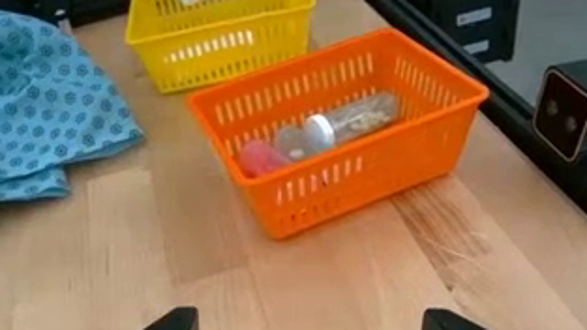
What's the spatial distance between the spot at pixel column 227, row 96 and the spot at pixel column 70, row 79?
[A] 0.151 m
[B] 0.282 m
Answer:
[A] 0.151 m
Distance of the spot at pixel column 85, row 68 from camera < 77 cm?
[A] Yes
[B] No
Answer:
[A] Yes
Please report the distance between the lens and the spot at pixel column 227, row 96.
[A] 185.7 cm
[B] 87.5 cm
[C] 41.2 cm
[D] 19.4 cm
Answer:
[C] 41.2 cm
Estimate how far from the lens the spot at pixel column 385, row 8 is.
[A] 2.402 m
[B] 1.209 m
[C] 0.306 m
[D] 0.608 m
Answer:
[D] 0.608 m
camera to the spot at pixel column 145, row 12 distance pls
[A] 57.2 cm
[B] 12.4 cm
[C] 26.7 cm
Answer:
[A] 57.2 cm
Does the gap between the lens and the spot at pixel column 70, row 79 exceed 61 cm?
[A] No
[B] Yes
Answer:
[A] No
